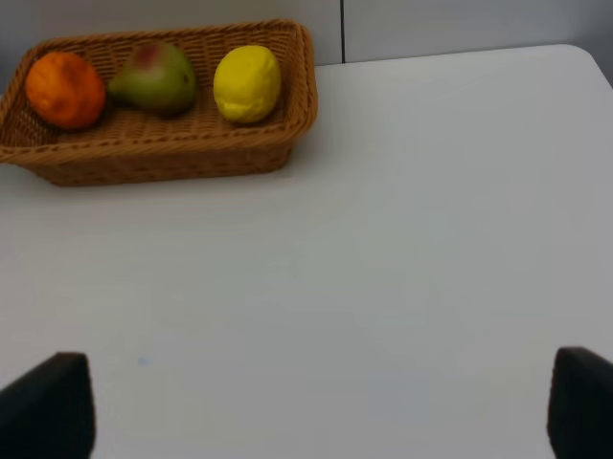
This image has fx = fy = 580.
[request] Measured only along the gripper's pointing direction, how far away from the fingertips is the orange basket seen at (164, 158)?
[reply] That'd be 40.4cm.
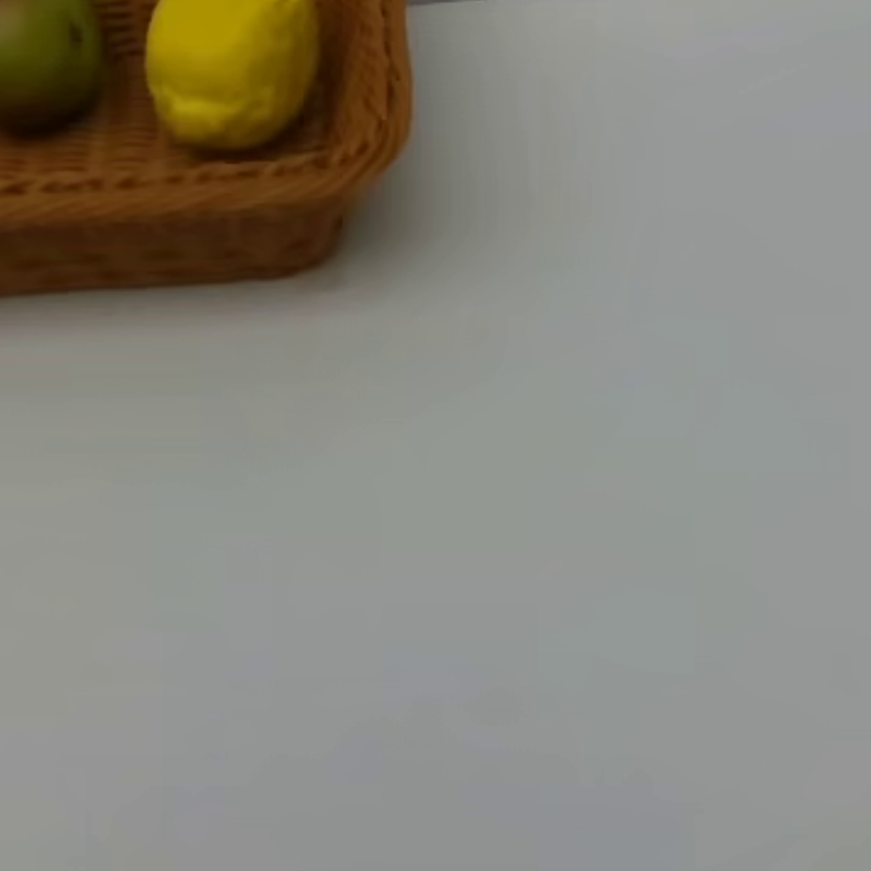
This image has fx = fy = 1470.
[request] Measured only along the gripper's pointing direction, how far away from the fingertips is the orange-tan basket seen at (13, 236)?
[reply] That'd be 40.4cm.
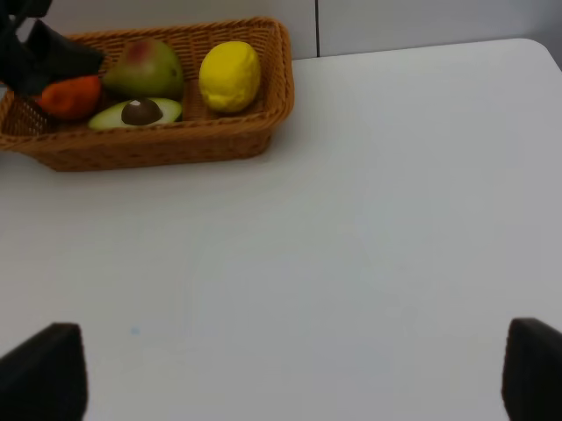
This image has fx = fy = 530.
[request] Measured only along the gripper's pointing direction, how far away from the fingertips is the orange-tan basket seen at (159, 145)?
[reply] That'd be 40.5cm.
